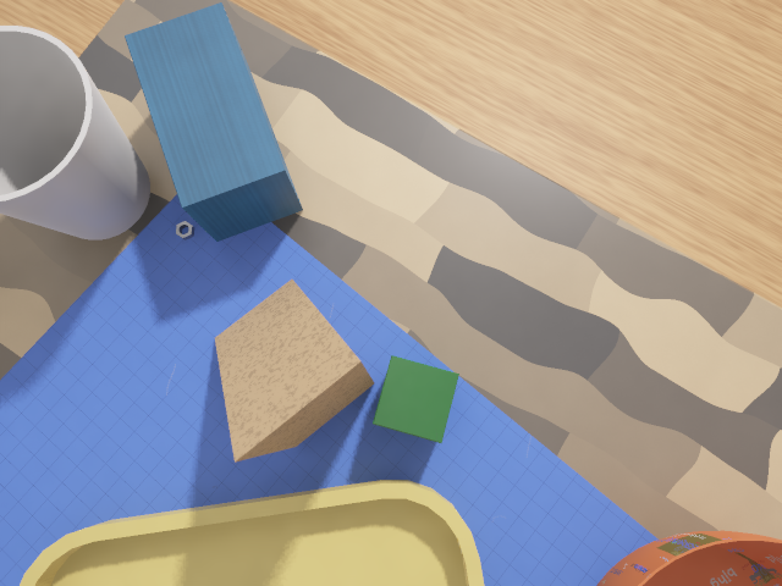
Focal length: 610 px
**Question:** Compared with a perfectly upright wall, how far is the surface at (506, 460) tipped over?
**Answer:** About 90 degrees

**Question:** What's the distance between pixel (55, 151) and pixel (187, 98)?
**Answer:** About 108 mm

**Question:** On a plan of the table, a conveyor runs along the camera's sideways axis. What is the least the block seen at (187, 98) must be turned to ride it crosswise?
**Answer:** About 18 degrees

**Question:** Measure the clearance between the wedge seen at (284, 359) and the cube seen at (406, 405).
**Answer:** About 6 mm

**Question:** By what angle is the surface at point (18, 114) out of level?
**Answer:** About 82 degrees

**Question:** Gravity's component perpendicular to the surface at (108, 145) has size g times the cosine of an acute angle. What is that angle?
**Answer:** About 82 degrees

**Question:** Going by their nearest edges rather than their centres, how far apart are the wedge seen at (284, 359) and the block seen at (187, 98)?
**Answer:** About 39 mm

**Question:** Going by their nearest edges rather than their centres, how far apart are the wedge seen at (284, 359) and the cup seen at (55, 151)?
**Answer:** About 89 mm

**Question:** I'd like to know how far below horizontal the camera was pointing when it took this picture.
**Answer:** About 78 degrees

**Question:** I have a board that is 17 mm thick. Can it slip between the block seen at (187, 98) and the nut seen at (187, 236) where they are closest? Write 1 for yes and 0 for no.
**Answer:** 0

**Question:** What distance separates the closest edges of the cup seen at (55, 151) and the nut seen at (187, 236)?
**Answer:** About 25 mm

